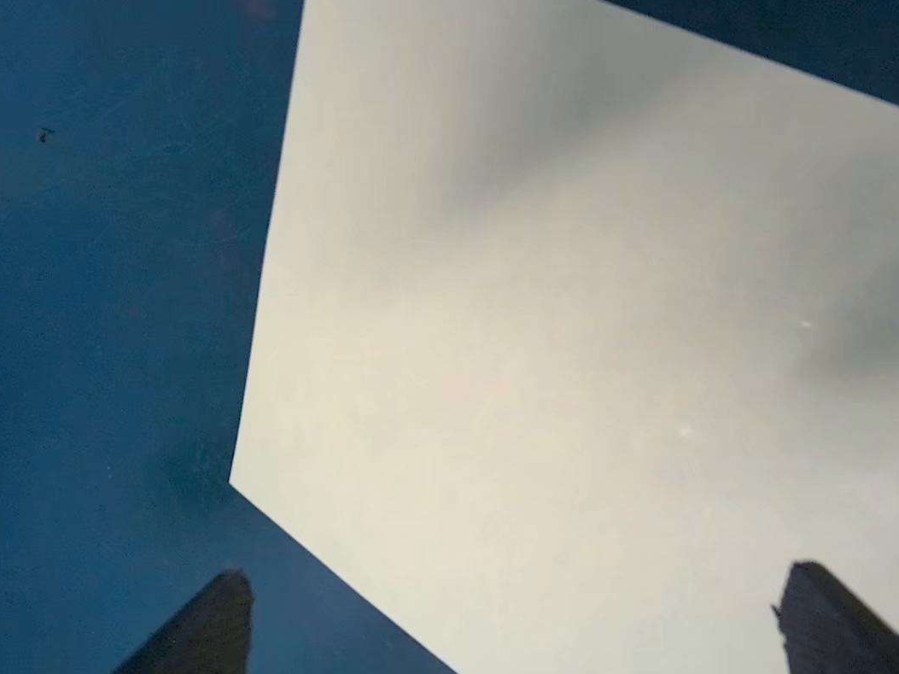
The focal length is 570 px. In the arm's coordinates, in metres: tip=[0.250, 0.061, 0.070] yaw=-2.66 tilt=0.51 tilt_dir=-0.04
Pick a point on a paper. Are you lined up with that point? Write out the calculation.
Paper: pixel (681, 321)
Going straight down, the gripper lands at: (597, 440)
Error right in the image ~ 0.019 m
Error up in the image ~ 0.032 m
Image right, in the arm's axes = (cos(yaw), sin(yaw)) = (cos(-2.66), sin(-2.66)) = (-0.886, -0.463)
Image up, in the arm's axes = (-sin(yaw), cos(yaw)) = (0.463, -0.886)
Move = error right * image right + error up * image up = 0.019 * (-0.886, -0.463) + 0.032 * (0.463, -0.886) = (-0.002, -0.037) m
Target = tip + move = (0.250, 0.061) + (-0.002, -0.037) = (0.248, 0.024) m
Length of the move = sqrt((-0.002)**2 + (-0.037)**2) = 0.037 m
Lined up (within 0.02 m)? 0.037 >= 0.02, so no
